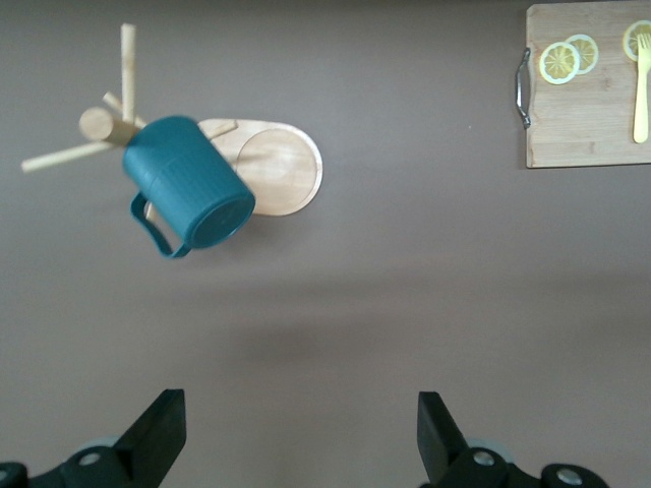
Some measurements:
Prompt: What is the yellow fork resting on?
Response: The fork is on the wooden board.

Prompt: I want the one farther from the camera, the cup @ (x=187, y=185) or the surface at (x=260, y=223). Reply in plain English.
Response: Out of the cup @ (x=187, y=185) and the surface at (x=260, y=223), the one further from the camera is the surface at (x=260, y=223).

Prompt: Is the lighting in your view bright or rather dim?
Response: The lighting is rather dim, with soft shadows on the grey surface.

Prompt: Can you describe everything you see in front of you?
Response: On a plain grey surface there is a wooden stand with several pegs and a round-ended base, with a blue-teal mug hanging on it. At the upper right is a wooden board with a metal handle, holding lemon slices and a pale yellow fork. Two dark gripper fingers show at the bottom of the view.

